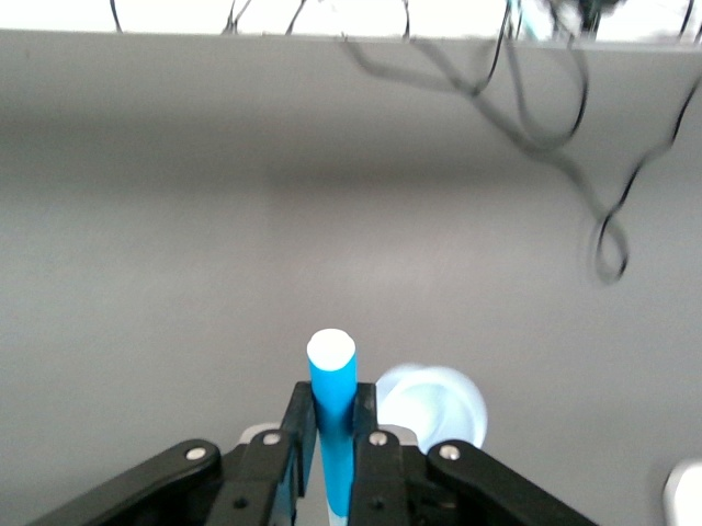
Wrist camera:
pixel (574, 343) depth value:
48.6 cm
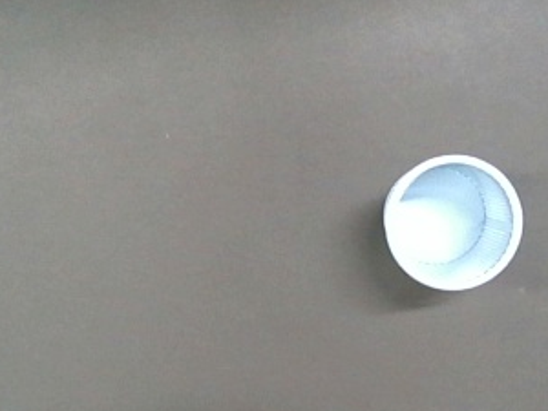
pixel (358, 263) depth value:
56.7 cm
